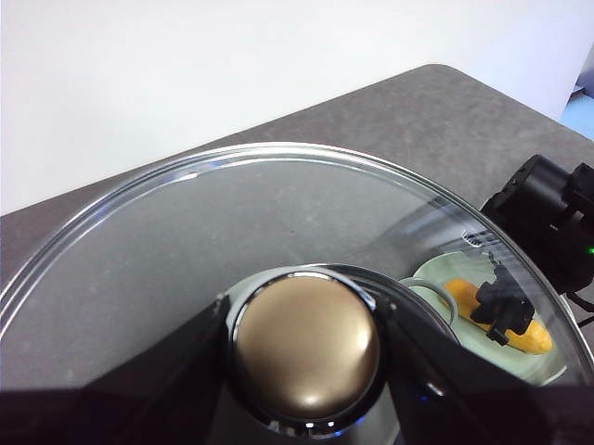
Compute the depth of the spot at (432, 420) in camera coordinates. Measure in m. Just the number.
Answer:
0.087
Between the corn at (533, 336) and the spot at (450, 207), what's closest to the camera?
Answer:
spot at (450, 207)
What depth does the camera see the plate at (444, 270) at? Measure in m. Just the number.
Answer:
0.517
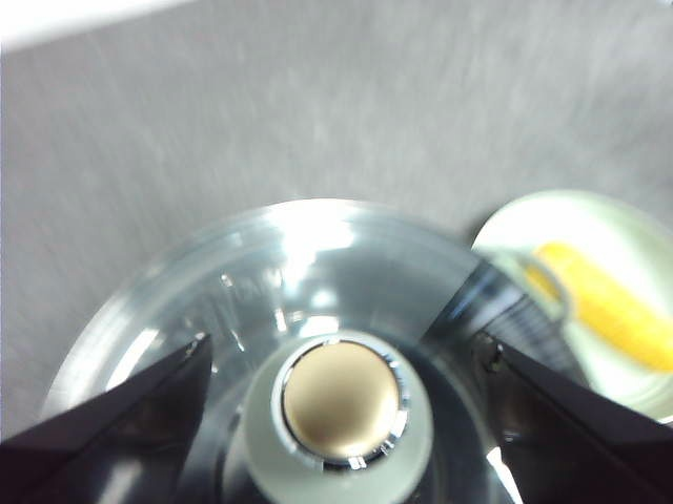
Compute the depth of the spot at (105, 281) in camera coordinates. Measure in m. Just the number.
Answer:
0.391
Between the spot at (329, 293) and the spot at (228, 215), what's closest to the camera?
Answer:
spot at (329, 293)
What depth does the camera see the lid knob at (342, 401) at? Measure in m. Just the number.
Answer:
0.157
